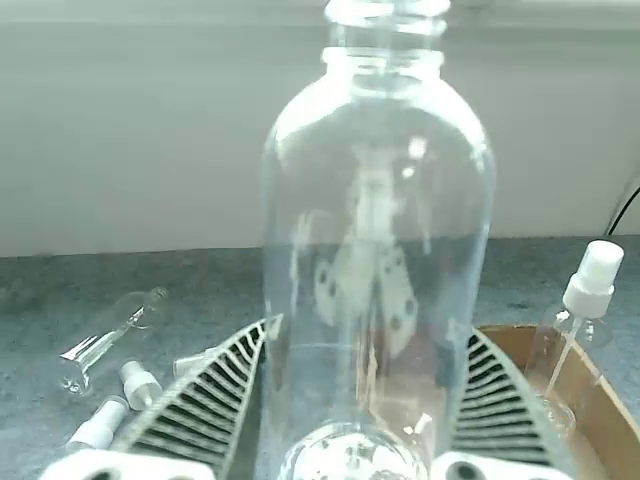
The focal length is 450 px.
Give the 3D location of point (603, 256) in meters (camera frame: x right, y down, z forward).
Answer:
(0.148, 0.009, 0.246)

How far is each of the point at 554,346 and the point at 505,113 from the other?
0.908 ft

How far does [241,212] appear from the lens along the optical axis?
521 millimetres

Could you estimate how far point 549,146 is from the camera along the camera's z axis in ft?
1.655

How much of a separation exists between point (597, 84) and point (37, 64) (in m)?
0.553

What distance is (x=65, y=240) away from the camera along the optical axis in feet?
1.709

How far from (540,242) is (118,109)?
0.472 m

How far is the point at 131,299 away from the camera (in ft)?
1.413

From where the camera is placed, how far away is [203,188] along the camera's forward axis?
50.3 cm

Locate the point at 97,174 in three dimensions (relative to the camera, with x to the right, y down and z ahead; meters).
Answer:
(-0.251, -0.070, 0.483)

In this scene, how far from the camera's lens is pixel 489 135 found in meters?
0.492

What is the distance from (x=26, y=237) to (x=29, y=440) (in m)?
0.291

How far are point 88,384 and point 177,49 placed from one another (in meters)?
0.302

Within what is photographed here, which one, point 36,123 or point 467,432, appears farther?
point 36,123

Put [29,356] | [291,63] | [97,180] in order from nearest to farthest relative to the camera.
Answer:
[29,356], [291,63], [97,180]

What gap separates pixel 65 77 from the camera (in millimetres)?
428

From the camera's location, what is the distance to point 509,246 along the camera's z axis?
505 mm

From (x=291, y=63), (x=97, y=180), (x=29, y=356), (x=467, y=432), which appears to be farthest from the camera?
(x=97, y=180)

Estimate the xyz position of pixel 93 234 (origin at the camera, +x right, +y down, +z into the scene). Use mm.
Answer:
(-274, -7, 520)

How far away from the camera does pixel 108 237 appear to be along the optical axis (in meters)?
0.523

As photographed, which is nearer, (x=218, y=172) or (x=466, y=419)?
(x=466, y=419)
